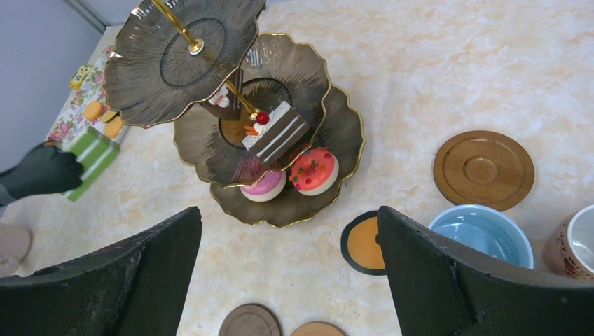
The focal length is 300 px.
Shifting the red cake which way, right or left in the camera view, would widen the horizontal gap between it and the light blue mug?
left
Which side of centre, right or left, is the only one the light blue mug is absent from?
left
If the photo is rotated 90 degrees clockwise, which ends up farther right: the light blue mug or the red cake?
the red cake
